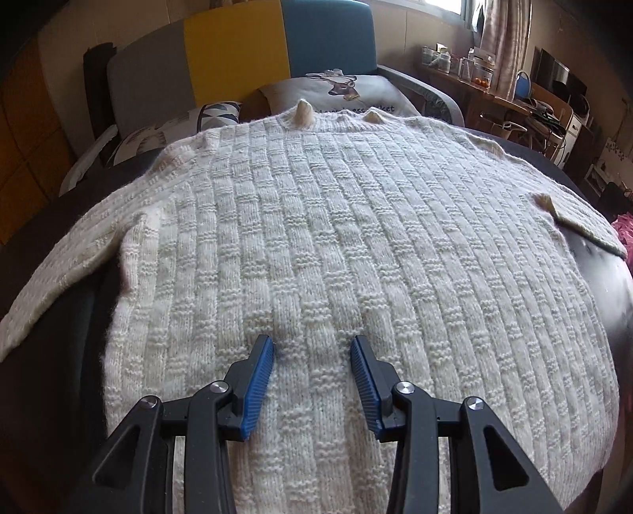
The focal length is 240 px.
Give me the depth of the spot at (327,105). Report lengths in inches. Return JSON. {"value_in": 24.1}
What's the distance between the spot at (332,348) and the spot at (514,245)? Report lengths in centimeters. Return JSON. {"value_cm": 18.6}
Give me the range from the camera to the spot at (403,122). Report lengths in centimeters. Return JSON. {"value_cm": 28.0}
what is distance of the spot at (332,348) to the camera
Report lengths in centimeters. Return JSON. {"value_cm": 12.0}
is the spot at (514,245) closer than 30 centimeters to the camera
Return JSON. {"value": true}
